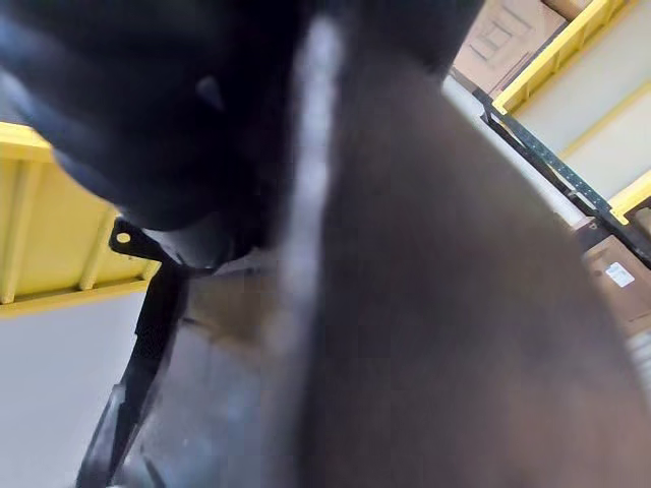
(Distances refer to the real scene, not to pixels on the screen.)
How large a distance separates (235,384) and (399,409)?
6.2 centimetres

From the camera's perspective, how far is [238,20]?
0.239ft

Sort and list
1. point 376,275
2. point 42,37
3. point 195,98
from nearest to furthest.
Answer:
point 42,37
point 195,98
point 376,275

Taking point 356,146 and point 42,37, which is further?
point 356,146

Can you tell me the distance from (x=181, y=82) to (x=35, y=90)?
5.0 centimetres

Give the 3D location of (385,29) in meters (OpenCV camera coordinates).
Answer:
(0.020, -0.063, 0.089)

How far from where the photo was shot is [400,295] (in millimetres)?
108

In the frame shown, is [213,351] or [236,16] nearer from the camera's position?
[236,16]

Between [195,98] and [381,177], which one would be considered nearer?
[195,98]

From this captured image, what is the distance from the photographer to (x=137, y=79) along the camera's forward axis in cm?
6.1

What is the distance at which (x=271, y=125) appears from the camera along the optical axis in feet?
0.345

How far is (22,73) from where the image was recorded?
8.2cm

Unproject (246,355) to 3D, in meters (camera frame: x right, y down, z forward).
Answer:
(-0.024, 0.036, 0.118)

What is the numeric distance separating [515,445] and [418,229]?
8.1cm

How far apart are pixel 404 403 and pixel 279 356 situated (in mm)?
41

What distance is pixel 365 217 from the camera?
0.322ft

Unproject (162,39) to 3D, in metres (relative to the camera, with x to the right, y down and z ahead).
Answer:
(-0.027, -0.039, 0.057)

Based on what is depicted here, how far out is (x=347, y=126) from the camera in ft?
0.334

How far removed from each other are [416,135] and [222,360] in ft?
0.377

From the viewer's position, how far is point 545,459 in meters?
0.115

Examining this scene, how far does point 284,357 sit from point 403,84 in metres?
0.087

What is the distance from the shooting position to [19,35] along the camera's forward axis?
0.187ft

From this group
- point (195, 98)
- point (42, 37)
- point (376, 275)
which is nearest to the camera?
point (42, 37)
